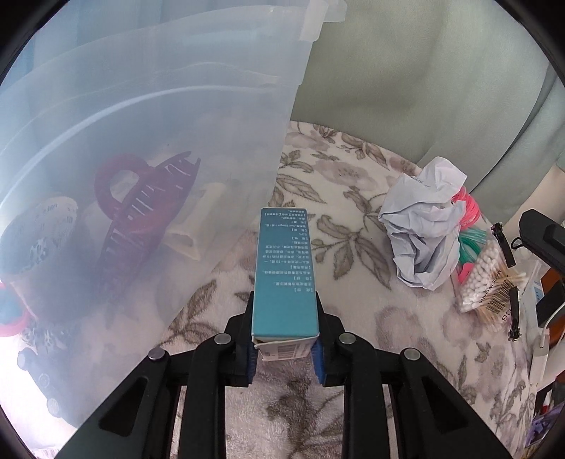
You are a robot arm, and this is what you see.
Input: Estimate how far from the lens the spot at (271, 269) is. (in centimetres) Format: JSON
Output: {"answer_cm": 9.2}
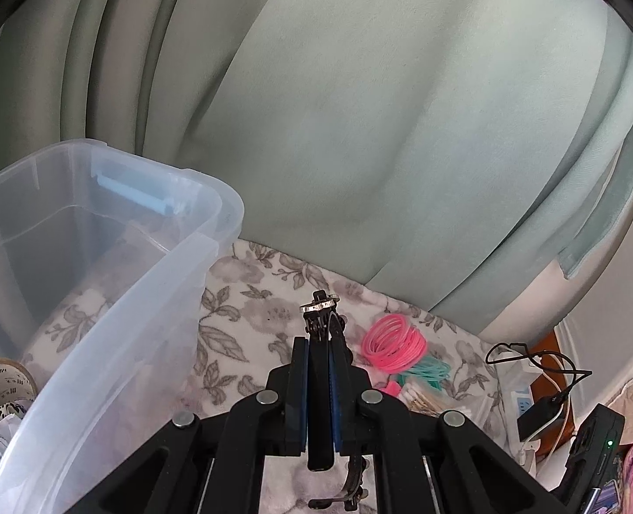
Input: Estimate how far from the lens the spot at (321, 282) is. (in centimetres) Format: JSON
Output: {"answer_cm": 36.5}
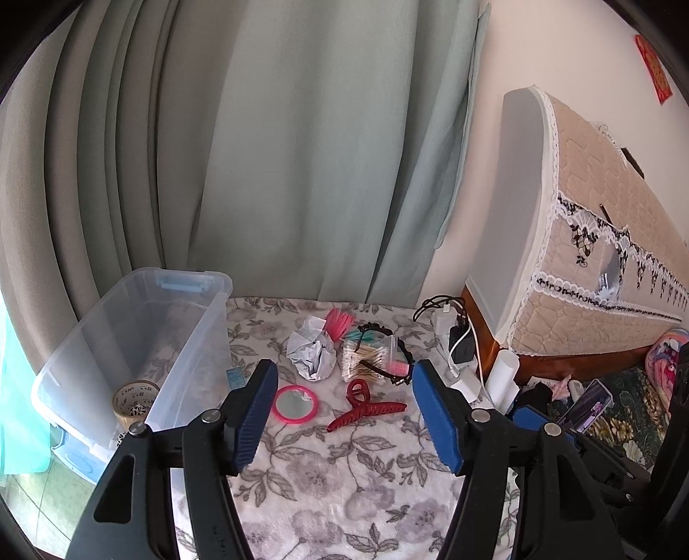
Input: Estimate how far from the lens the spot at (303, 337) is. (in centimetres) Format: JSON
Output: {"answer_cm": 40.9}
